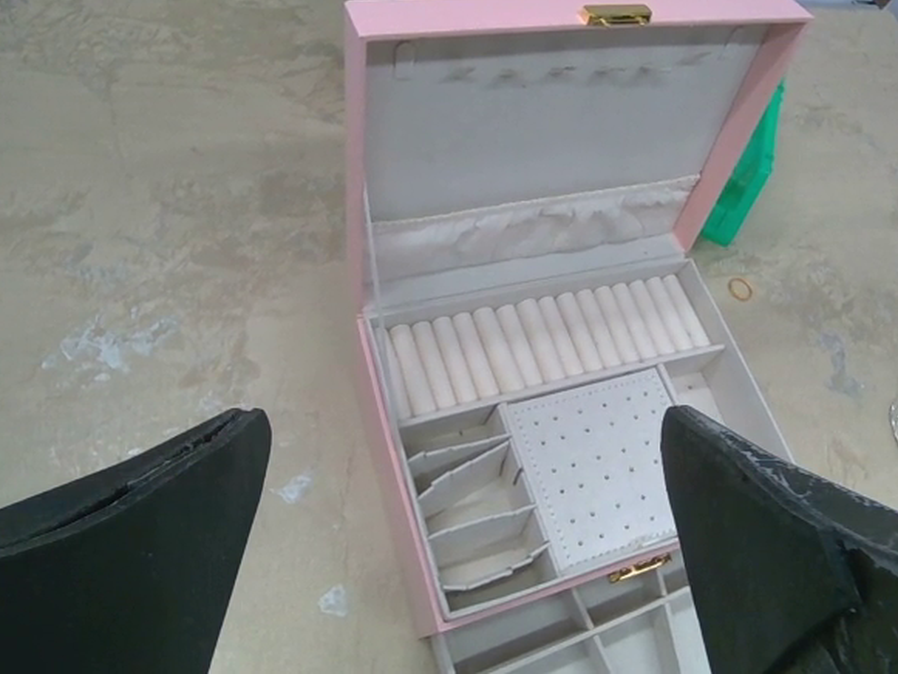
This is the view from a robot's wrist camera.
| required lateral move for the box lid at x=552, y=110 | Right |
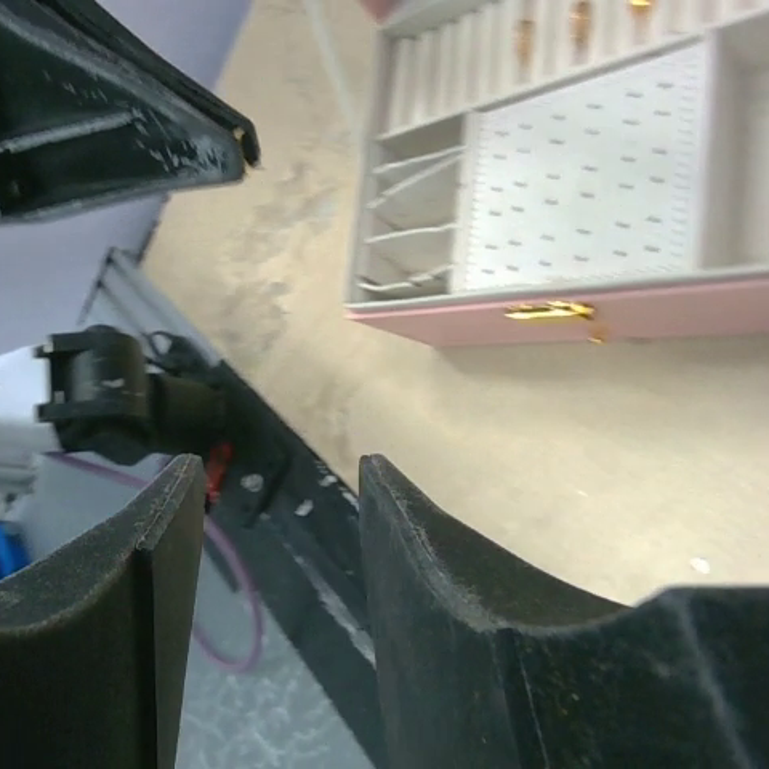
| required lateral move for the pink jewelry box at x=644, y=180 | Right |
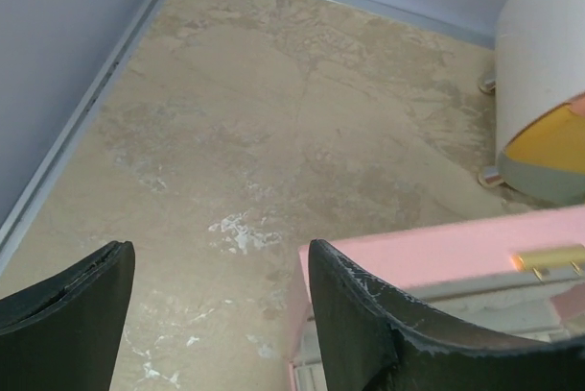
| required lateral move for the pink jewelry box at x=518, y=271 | Right |
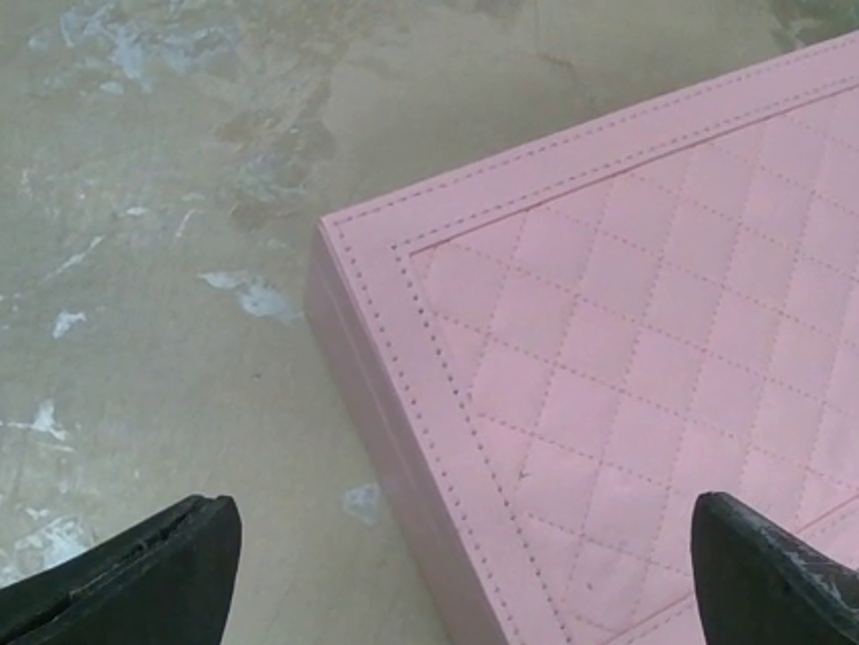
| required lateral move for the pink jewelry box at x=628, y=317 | Right |
